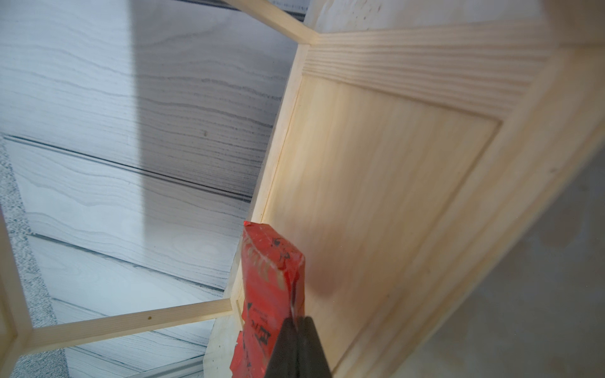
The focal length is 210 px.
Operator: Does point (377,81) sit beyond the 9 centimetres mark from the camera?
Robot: Yes
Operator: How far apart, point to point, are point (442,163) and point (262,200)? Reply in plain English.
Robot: ~16.6 centimetres
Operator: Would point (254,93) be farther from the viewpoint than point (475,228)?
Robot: Yes
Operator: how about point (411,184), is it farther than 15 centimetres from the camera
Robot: No
